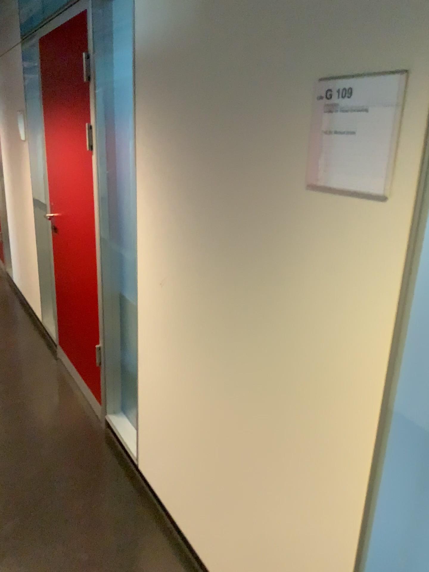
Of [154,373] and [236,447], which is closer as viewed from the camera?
[236,447]

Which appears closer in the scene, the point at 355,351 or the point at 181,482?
the point at 355,351

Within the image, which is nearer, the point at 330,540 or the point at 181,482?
the point at 330,540

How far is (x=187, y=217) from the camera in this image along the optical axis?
5.01ft

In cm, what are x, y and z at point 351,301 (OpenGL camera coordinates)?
(28, -5, -97)

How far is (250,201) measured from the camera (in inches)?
48.3

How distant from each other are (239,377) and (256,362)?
0.38 ft

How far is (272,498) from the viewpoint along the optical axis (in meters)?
1.30

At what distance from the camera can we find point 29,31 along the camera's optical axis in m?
3.10

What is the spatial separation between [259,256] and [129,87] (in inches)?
48.8

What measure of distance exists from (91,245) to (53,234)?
87 cm

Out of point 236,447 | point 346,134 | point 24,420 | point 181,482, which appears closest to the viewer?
point 346,134

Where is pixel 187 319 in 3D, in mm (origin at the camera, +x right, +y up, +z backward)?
(-88, -136, -1604)

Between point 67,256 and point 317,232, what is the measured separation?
6.71ft

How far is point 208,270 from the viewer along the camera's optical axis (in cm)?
145

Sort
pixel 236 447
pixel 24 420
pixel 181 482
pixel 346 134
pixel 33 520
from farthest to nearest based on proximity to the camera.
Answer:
1. pixel 24 420
2. pixel 33 520
3. pixel 181 482
4. pixel 236 447
5. pixel 346 134

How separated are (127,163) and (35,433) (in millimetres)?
1532

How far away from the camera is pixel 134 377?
7.93 ft

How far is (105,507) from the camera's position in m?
2.08

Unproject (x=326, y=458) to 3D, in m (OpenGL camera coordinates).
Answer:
(0.26, -0.41, -1.09)

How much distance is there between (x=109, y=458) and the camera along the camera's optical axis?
2.40 m

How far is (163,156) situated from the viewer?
1.64 metres

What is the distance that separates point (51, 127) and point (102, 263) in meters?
1.08
